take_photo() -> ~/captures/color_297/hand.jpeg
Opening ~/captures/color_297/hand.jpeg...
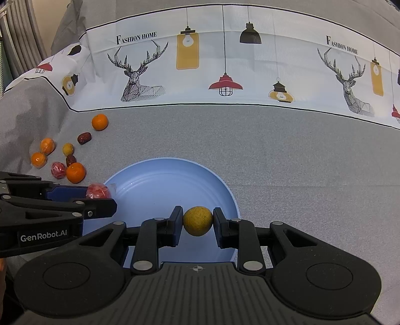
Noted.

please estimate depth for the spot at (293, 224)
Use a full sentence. As far as I can tell, the spot at (293, 224) is 8.3 in from the camera.
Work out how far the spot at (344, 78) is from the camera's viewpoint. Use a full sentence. The scene depth at the spot at (344, 78) is 14.5 in.
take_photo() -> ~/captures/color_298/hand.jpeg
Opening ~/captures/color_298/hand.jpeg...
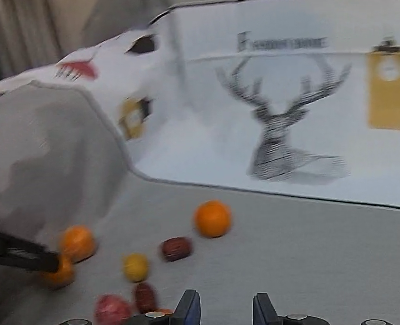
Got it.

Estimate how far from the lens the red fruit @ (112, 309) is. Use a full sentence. The red fruit @ (112, 309) lies at roughly 10.5 in from the camera.
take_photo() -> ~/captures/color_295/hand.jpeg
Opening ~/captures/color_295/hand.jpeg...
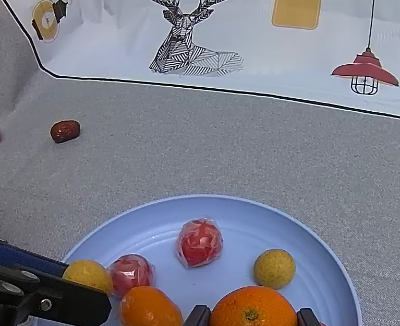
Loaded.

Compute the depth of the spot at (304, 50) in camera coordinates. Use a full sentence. Seen from the camera, the spot at (304, 50) lies at a depth of 18.3 in.
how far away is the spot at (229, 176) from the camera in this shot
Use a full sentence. From the lens, the spot at (229, 176) is about 13.3 in away.
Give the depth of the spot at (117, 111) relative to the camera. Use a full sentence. The distance from the camera to the spot at (117, 111) is 17.3 in.
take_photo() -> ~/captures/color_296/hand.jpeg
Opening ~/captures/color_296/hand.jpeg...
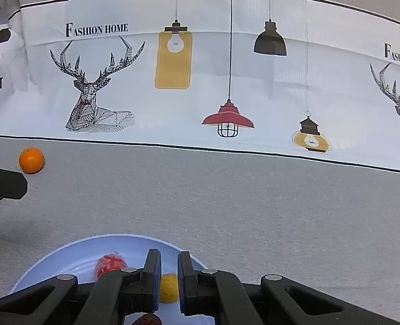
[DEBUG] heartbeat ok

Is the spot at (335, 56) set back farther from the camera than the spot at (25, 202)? yes
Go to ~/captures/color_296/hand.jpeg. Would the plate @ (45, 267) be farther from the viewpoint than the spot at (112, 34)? no
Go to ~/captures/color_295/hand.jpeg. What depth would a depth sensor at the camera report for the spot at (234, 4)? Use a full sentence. The camera is separated from the spot at (234, 4) by 20.0 in.
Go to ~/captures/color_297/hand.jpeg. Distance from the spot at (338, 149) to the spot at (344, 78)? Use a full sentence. The spot at (338, 149) lies at a distance from the spot at (344, 78) of about 11.0 in.
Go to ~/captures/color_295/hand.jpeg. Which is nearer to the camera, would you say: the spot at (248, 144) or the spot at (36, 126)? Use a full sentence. Checking the spot at (248, 144) against the spot at (36, 126), the one with less depth is the spot at (248, 144).
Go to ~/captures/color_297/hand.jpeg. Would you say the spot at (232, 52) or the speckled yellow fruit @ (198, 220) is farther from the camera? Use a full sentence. Of the spot at (232, 52) and the speckled yellow fruit @ (198, 220), the one sitting further away is the spot at (232, 52).
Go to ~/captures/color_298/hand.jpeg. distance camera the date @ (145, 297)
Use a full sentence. The distance from the camera to the date @ (145, 297) comes out to 11.3 in.
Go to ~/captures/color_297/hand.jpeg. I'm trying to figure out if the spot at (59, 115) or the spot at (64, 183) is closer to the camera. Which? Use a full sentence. Looking at the spot at (59, 115) and the spot at (64, 183), what sits nearer the lens is the spot at (64, 183).
